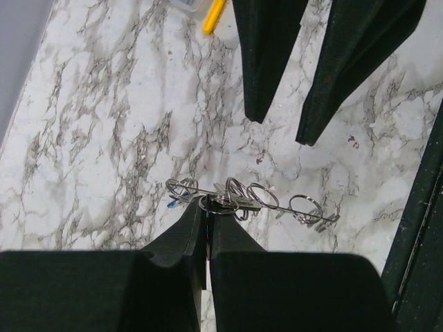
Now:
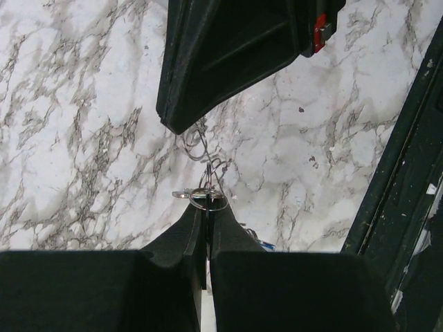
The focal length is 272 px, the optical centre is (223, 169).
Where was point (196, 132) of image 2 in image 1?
[226, 127]
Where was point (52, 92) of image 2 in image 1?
[92, 109]
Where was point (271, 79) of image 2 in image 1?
[297, 62]
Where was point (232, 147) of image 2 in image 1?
[264, 138]
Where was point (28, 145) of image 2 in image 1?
[77, 160]
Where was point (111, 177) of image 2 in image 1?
[151, 181]
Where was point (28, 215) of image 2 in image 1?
[84, 224]
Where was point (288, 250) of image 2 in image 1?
[335, 237]
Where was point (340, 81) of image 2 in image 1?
hidden
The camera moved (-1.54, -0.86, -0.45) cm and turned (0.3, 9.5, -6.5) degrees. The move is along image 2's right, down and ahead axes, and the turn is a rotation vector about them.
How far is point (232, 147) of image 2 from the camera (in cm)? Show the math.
Same point in image 1: (264, 138)
Lens distortion: small
Without the rotation = (264, 138) rotated by (-0.3, -9.5, 6.5) degrees = (222, 142)
Shift in x = 222 - 232 = -10 px
Pixels from centre = 222 - 223 = -1 px
Depth = (focal length × move right - pixels from centre × move ahead) / shift = (272 × (-1.54) - (-1) × (-0.45)) / (-10) = (-418.88 - 0.45) / (-10) = -419.33 / (-10) = 41.9 cm
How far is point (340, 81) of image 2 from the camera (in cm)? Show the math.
Same point in image 1: hidden, so can't triangulate
Depth ≈ 42.5 cm
